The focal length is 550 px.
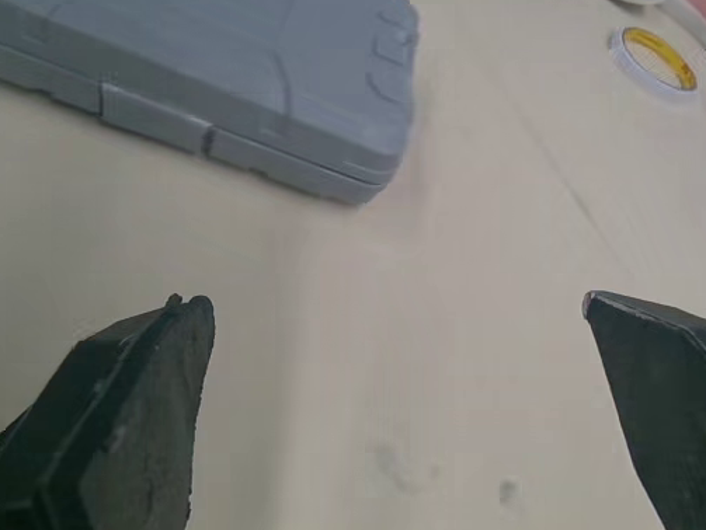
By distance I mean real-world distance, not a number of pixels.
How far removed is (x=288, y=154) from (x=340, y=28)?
0.223 feet

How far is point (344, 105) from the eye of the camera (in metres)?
0.215

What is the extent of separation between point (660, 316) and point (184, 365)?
72 mm

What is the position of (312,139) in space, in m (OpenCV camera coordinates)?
(-0.016, -0.049, 0.209)

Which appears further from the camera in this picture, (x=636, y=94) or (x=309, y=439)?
(x=636, y=94)

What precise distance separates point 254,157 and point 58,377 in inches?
6.29

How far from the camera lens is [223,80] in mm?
195

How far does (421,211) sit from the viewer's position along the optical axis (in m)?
0.253

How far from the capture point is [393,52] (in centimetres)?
24.6

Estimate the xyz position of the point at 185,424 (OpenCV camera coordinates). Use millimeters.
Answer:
(-25, 24, 83)

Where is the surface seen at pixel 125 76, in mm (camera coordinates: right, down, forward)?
(-81, -67, 192)

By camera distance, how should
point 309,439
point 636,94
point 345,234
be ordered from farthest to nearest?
point 636,94, point 345,234, point 309,439

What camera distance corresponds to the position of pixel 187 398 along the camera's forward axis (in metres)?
0.085

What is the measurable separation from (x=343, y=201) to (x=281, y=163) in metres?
0.033

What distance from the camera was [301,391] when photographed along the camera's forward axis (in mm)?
190

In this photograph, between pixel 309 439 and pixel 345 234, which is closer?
pixel 309 439

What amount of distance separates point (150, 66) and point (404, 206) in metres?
0.120

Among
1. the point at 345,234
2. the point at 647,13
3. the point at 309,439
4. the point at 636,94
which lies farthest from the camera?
the point at 647,13

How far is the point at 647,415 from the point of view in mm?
80

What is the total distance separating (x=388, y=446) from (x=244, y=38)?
0.163 meters

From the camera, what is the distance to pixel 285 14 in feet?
0.743

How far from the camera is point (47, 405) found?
61 millimetres

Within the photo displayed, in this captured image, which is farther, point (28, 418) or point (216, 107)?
point (216, 107)
